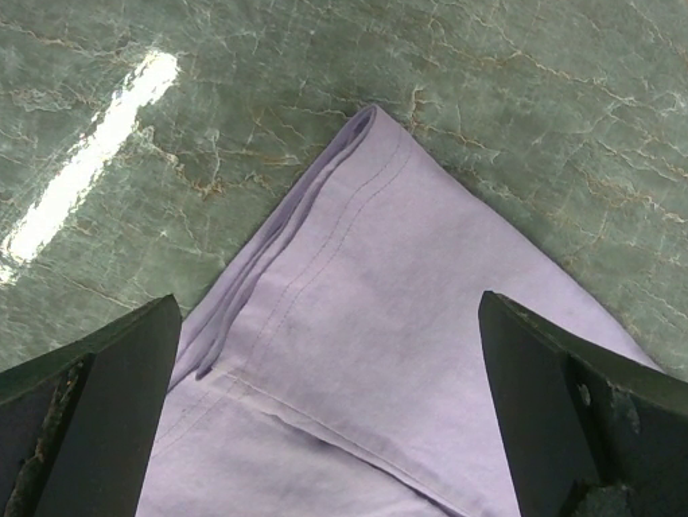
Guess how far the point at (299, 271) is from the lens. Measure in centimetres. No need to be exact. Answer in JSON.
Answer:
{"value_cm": 24}
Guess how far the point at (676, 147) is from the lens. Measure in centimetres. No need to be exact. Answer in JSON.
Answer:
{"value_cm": 26}
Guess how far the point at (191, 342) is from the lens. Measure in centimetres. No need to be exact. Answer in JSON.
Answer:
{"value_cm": 24}
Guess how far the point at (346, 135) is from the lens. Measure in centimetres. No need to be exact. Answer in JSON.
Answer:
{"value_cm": 22}
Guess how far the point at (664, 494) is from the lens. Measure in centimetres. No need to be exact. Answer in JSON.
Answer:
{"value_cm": 7}
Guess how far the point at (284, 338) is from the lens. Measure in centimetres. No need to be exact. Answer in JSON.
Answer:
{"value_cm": 24}
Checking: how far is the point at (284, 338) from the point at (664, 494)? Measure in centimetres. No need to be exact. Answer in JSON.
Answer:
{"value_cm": 19}
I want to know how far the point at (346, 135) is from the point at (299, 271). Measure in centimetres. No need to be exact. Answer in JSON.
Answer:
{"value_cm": 6}
